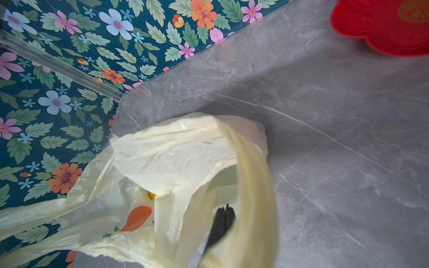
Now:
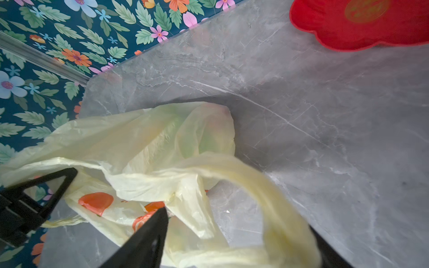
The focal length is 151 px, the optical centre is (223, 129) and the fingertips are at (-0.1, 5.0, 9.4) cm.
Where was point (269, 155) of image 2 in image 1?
[311, 178]
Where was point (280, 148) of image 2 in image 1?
[325, 170]
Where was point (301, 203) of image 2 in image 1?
[358, 240]
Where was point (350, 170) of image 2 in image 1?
[426, 203]
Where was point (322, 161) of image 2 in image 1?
[384, 189]
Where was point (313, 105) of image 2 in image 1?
[365, 120]
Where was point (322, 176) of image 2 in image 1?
[386, 208]
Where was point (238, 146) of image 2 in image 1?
[272, 165]
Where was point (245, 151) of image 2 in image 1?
[281, 171]
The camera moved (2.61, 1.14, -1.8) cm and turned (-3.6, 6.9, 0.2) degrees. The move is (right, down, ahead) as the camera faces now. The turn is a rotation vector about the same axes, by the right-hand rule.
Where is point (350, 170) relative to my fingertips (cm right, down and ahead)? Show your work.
Match in image 1: (426, 203)
Lens distortion: small, but non-square pixels can throw off triangulation
Depth by eye ≈ 22.2 cm
Right of the camera ≈ 18.5 cm
Down from the camera ≈ 5.6 cm
Offset = (right, down, depth) - fingertips = (18.5, 5.6, 22.2) - (-0.1, 5.0, 9.4) = (18.6, 0.6, 12.8) cm
If I closed now, would that point be between the fingertips? no
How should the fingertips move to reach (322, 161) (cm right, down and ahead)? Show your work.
Match in image 1: (384, 189)
Lens distortion: small
Corrected for the turn = (384, 189) rotated by (3.6, -6.9, -0.2) degrees = (347, 172)
Shift in x = 347 - 322 = 25 px
Pixels from centre = 347 - 223 = 124 px
Depth = (focal length · move right - pixels from centre · move ahead) / shift = (151 · 2.61 - 124 · (-1.8)) / 25 = (394.11 - (-223.2)) / 25 = 617.31 / 25 = 24.7 cm
Right of the camera ≈ 16.1 cm
Down from the camera ≈ 4.8 cm
Offset = (right, down, depth) - fingertips = (16.1, 4.8, 24.7) - (-0.1, 5.0, 9.4) = (16.2, -0.2, 15.3) cm
If I closed now, would that point be between the fingertips? no
